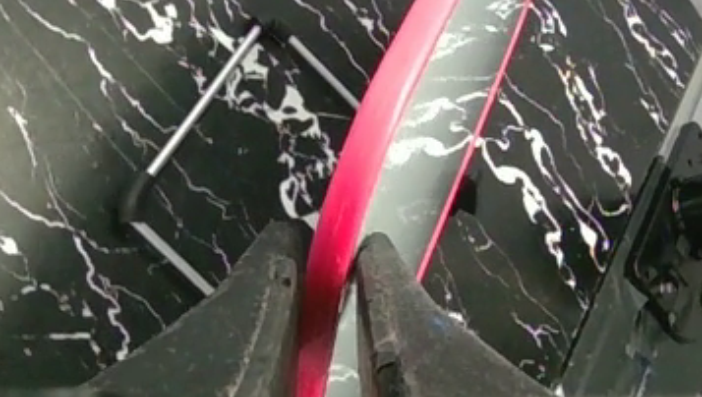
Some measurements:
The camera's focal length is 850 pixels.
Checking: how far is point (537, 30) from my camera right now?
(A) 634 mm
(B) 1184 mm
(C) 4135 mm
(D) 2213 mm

(A) 634 mm

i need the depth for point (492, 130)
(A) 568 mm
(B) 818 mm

(A) 568 mm

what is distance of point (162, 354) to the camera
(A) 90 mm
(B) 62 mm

(A) 90 mm

